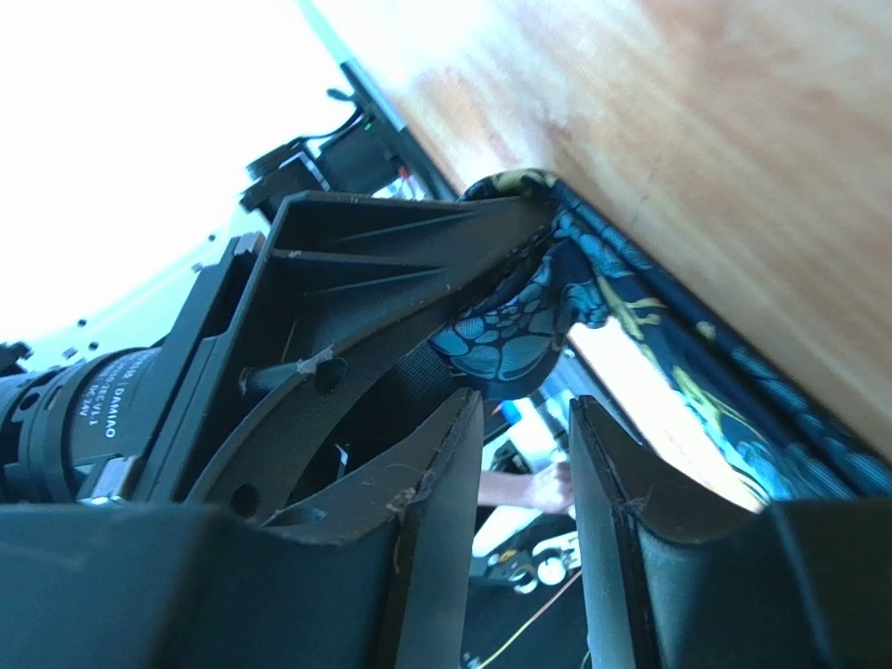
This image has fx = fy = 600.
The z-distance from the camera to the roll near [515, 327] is 6.8 inches.
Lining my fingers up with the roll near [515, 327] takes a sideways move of 0.1 inches to the left.
